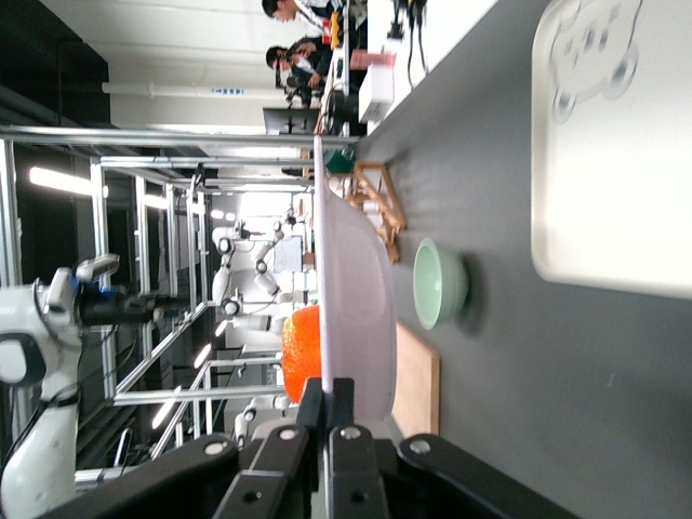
[request] How far does the camera sit from the surface at column 305, row 438? Give it in centimeters. No need to be exact.
[reply] 12 centimetres.
[request] I'm wondering how far the surface at column 532, row 75 is from the surface at column 424, row 119. Give it in centimeters. No need to be exact.
[reply] 39 centimetres.
[request] How far apart, point to point, are the surface at column 305, row 438 and the surface at column 391, row 163? Give it in centimeters. No need to be exact.
[reply] 103 centimetres.
[request] Nearer to camera: the surface at column 532, row 75, or the surface at column 89, row 133?
[reply] The surface at column 532, row 75.
